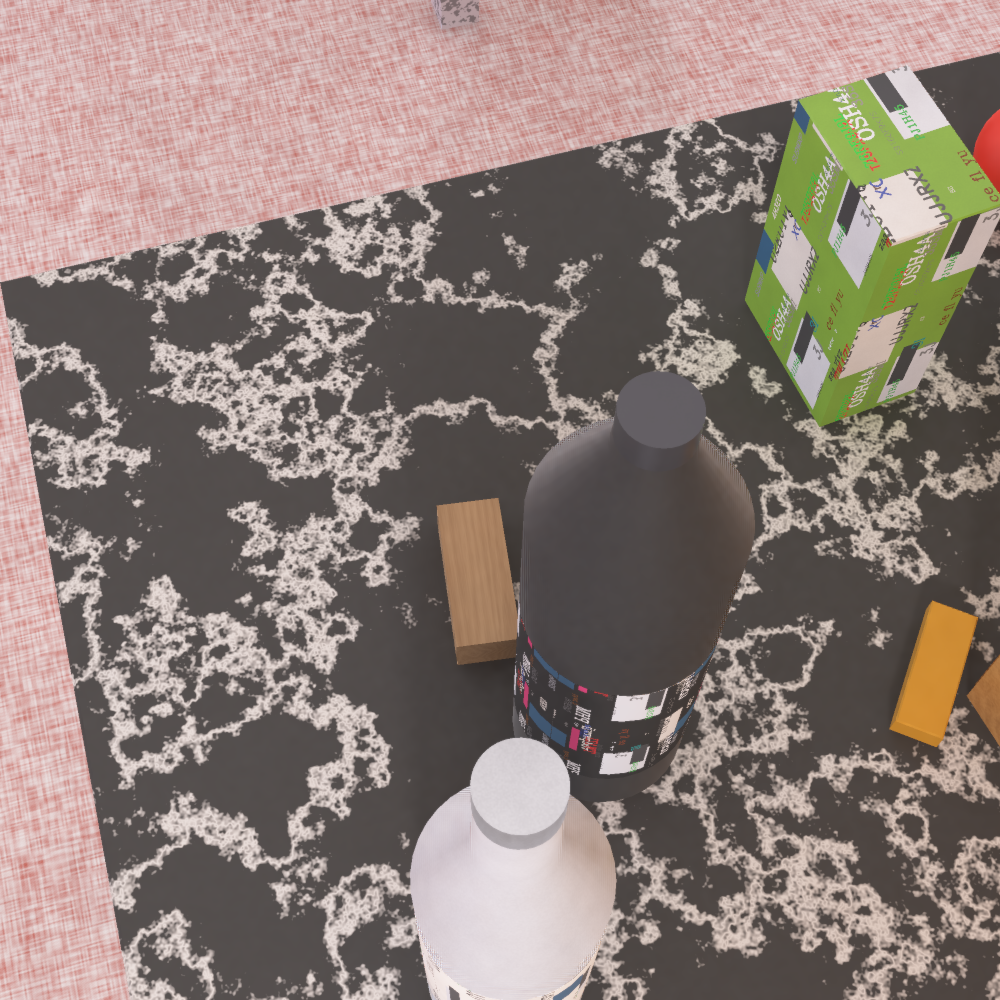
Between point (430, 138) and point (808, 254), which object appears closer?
point (808, 254)

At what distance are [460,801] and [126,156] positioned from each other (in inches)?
59.04

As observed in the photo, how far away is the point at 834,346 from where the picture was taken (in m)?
0.799

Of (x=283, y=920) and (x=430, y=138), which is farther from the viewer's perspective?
(x=430, y=138)

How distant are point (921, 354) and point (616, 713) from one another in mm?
315

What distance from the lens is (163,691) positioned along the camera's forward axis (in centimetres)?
77.7

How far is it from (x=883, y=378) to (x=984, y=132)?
0.609 ft

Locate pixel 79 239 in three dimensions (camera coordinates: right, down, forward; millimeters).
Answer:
(-510, -316, 1806)

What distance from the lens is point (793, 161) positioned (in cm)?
77.0

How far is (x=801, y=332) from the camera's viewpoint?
32.78 inches

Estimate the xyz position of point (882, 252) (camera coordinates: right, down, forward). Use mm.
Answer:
(183, -119, 714)

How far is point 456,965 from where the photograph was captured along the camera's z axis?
533mm

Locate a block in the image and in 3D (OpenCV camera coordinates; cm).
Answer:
(478, 581), at (-1.1, 4.3, 78.0)

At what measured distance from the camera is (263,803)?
750 mm

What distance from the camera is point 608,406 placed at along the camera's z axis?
859 mm

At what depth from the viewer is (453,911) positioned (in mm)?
519

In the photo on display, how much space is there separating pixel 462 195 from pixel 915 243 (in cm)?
31.8

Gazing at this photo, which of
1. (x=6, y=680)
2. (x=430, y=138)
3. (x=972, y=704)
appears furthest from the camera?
(x=430, y=138)
